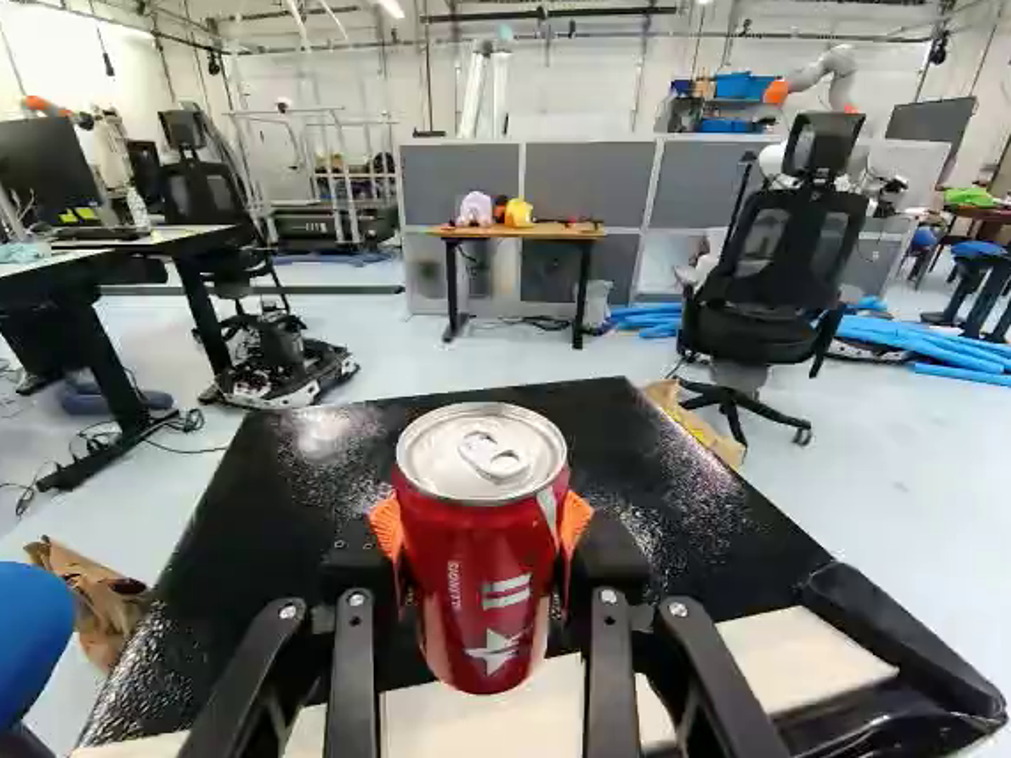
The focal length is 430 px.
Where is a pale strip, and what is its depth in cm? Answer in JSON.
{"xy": [779, 661], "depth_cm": 23.7}
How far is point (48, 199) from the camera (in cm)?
162.4
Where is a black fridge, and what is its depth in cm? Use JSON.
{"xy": [312, 489], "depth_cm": 35.9}
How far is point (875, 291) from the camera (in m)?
2.951
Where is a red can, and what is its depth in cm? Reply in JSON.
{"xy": [484, 594], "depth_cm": 13.7}
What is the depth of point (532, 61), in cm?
615.7
